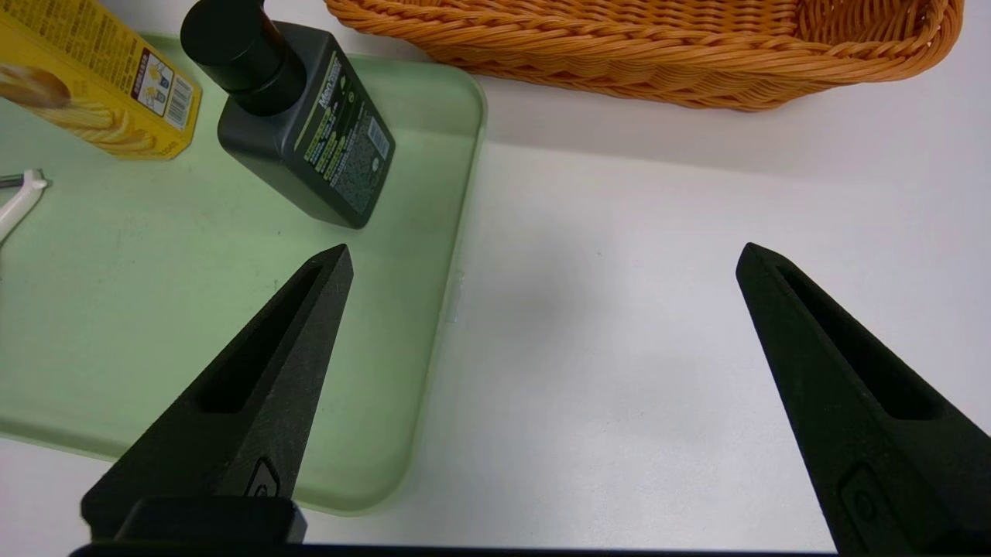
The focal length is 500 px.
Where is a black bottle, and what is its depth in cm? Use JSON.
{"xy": [300, 128], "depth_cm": 21.4}
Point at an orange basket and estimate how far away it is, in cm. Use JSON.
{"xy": [741, 55], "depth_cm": 22.1}
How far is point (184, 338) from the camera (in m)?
0.300
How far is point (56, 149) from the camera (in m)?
0.337
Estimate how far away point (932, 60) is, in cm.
21.3
